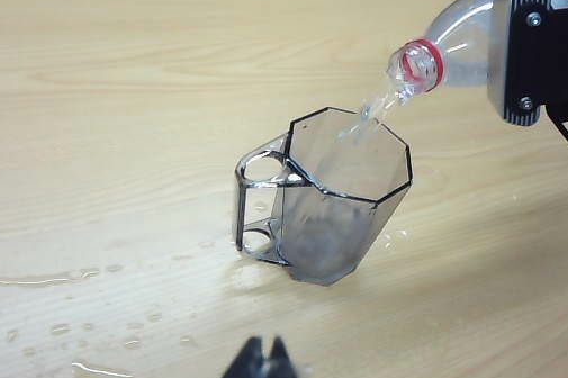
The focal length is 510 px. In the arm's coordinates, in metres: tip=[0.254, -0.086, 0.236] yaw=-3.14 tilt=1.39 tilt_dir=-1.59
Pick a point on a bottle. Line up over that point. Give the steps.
Bottle: at (452, 51)
Spot straight below the gripper: below the picture
Error right in the picture: about 0.097 m
Error up in the picture: about 0.228 m
Picture right, in the arm's axes = (cos(yaw), sin(yaw)) = (cos(-3.14), sin(-3.14)) = (-1.000, -0.002)
Picture up, in the arm's axes = (-sin(yaw), cos(yaw)) = (0.002, -1.000)
Move = error right * picture right + error up * picture up = 0.097 * (-1.000, -0.002) + 0.228 * (0.002, -1.000) = (-0.097, -0.228) m
Target = tip + move = (0.254, -0.086) + (-0.097, -0.228) = (0.157, -0.314) m
Distance to move = sqrt((-0.097)^2 + (-0.228)^2) = 0.248 m
Lined up to begin with (within 0.02 m)? 0.248 >= 0.02, so no
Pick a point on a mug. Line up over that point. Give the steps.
Mug: at (334, 208)
Spot straight below the gripper: below the picture
Error right in the picture: about 0.038 m
Error up in the picture: about 0.156 m
Picture right, in the arm's axes = (cos(yaw), sin(yaw)) = (cos(-3.14), sin(-3.14)) = (-1.000, -0.002)
Picture up, in the arm's axes = (-sin(yaw), cos(yaw)) = (0.002, -1.000)
Move = error right * picture right + error up * picture up = 0.038 * (-1.000, -0.002) + 0.156 * (0.002, -1.000) = (-0.038, -0.156) m
Target = tip + move = (0.254, -0.086) + (-0.038, -0.156) = (0.216, -0.242) m
Distance to move = sqrt((-0.038)^2 + (-0.156)^2) = 0.161 m
Lined up to begin with (within 0.02 m)? 0.161 >= 0.02, so no
